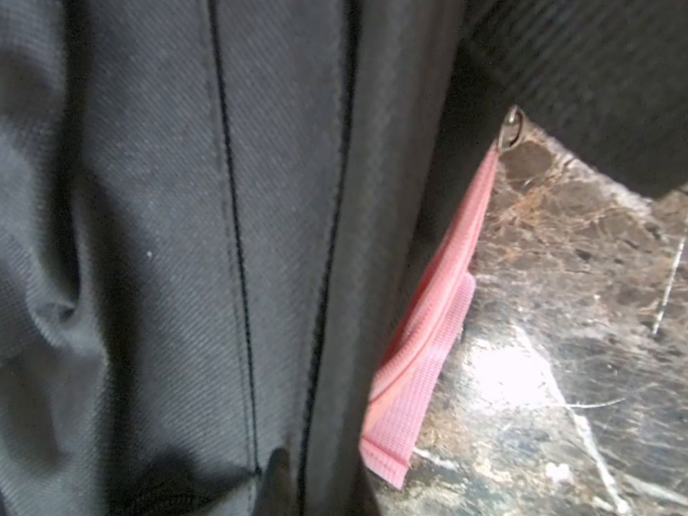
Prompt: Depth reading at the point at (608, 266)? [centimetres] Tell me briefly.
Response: Maybe 15 centimeters.

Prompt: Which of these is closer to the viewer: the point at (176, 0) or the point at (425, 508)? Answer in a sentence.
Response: I'd say the point at (176, 0).

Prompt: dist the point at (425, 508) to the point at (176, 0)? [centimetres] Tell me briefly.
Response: About 23 centimeters.

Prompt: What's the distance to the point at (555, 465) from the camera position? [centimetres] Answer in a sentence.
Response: The camera is 19 centimeters from the point at (555, 465).

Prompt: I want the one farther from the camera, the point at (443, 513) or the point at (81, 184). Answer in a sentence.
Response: That would be the point at (443, 513).

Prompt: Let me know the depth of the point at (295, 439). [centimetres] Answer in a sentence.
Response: It's about 8 centimeters away.

